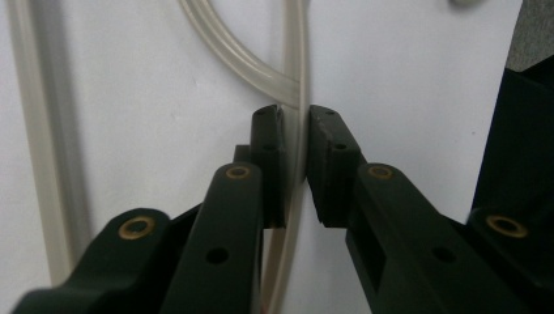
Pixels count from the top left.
Q: camera to the surface at (65, 217) distance pls
1: 0.058m 2: 0.104m 3: 0.032m
A: 2
Q: distance camera the surface at (335, 161)
1: 0.022m 2: 0.042m 3: 0.082m
A: 3
Q: Let me check the distance from the surface at (26, 73) to the surface at (141, 115).
1: 0.043m 2: 0.082m
A: 1
Q: Any idea how far the surface at (165, 136) is from the surface at (335, 161)?
1: 0.141m 2: 0.309m 3: 0.065m 4: 0.673m
A: 3
